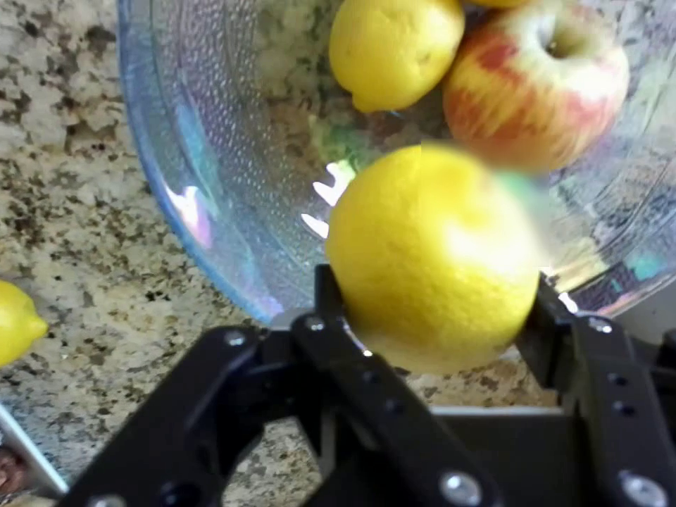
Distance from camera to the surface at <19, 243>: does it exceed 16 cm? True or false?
True.
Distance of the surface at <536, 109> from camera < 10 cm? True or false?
False.
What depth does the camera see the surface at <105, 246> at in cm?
Around 32.4 cm.
